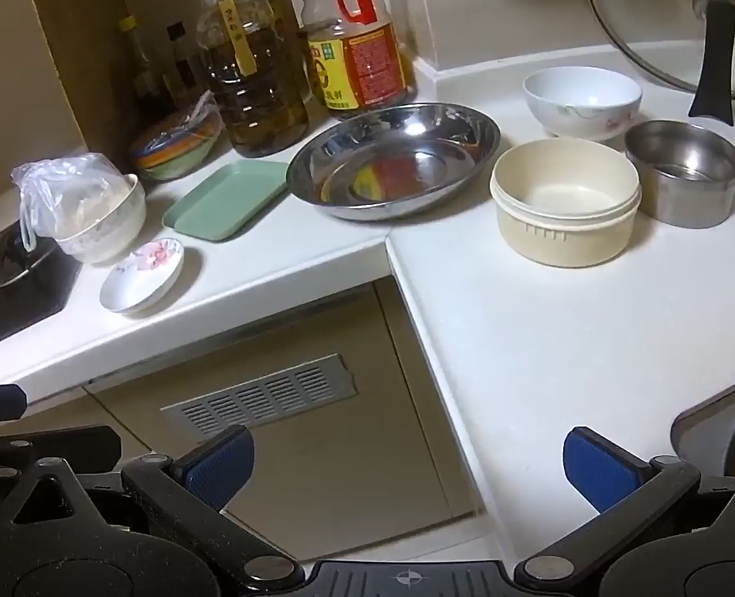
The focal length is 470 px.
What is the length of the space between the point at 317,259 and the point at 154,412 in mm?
308

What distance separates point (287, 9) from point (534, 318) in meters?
0.711

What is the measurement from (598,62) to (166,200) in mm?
625

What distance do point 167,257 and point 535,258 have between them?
37.2 cm

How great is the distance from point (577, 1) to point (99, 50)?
0.695 m

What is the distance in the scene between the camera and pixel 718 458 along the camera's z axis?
227mm

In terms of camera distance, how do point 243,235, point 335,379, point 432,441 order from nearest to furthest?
point 243,235 < point 335,379 < point 432,441

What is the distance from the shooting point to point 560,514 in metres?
0.223

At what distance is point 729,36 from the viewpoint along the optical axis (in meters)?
0.368

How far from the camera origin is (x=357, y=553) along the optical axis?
967 millimetres

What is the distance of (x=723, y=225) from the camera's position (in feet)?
1.102

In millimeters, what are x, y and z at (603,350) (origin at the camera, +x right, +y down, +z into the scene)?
(154, 33, 287)

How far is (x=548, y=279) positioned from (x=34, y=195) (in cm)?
56.7

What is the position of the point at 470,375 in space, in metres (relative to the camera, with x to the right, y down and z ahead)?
(0.066, 0.049, 0.302)

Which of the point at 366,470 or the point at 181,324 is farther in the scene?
the point at 366,470

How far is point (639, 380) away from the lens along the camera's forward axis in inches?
10.41

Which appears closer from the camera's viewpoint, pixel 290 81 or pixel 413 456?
pixel 290 81

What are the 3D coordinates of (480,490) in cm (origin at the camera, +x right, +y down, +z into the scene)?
(6.1, 10.6, 24.6)

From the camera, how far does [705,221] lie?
33.3cm

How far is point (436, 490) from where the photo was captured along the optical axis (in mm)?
825

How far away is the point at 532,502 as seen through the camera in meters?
0.232

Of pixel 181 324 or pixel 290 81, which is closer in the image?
pixel 181 324

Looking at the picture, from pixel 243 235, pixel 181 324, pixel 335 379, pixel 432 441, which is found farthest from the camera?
pixel 432 441
